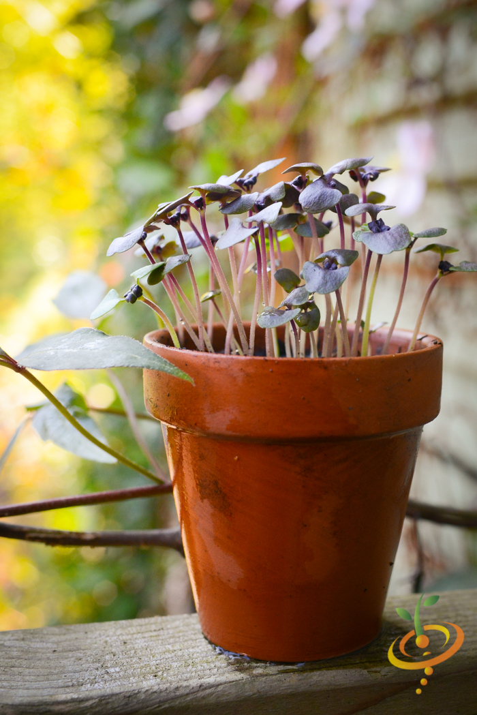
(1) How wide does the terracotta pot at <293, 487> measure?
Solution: approximately 74 mm
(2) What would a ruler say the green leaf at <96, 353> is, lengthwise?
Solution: approximately 38 mm
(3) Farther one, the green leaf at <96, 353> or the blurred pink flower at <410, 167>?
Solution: the blurred pink flower
